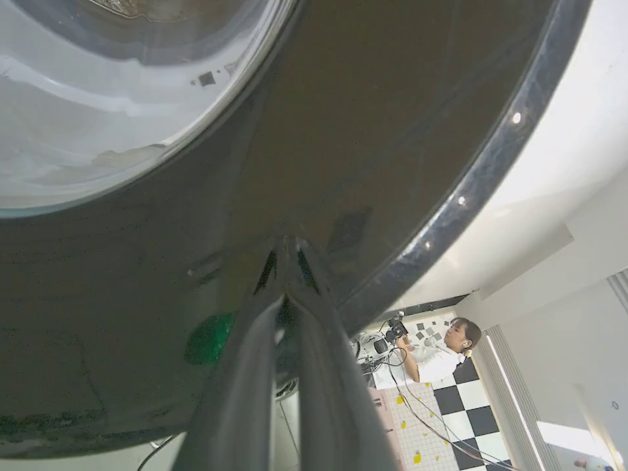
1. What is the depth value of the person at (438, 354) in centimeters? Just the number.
211
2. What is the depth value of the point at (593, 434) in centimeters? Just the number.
328
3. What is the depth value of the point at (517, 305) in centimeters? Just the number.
370
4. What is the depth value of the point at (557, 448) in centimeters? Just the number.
377
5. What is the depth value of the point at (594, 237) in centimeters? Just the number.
254
